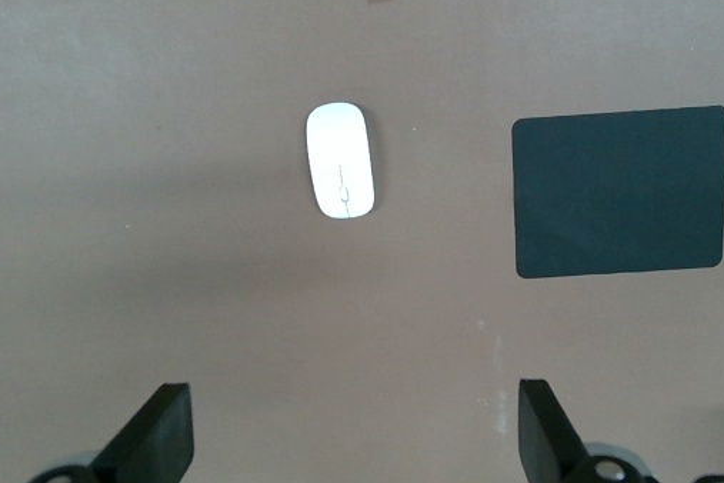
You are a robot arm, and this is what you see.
how far till the fingertips are even with the mouse at 336,125
Give it in mm. No need to be exact. Reply in plain English.
=> Ignoring sideways offset, the mouse at 336,125 is ahead of the fingertips along the tool axis by 372 mm.
pointing at the mouse at 336,125: required horizontal and vertical move
Give it in mm. No need to be exact. Reply in plain English.
=> The gripper is lined up with the mouse at 336,125 once it moves 44 mm to the left and 84 mm up.
